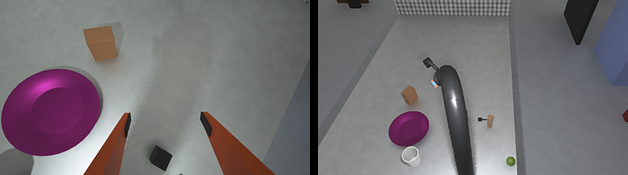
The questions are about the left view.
the box at x=100, y=43 vs the spot at pixel x=185, y=87, which is further away
=> The spot at pixel x=185, y=87
What is the distance between the block at x=160, y=158 and the plate at x=50, y=112, measured point to point in cm? Roughly is fine.
=> 29 cm
Is the spot at pixel x=127, y=110 more distant from the camera than 20 cm? Reply YES or NO.
=> YES
Depth of the spot at pixel x=170, y=51 from the viewer in cm? Roughly is fine.
=> 44 cm
Determine the distance from the spot at pixel x=185, y=87 to the box at x=100, y=43. (in cm) Roughly is fine.
=> 27 cm
In this image, which is closer: the spot at pixel x=14, y=84 or the spot at pixel x=295, y=92?
=> The spot at pixel x=14, y=84
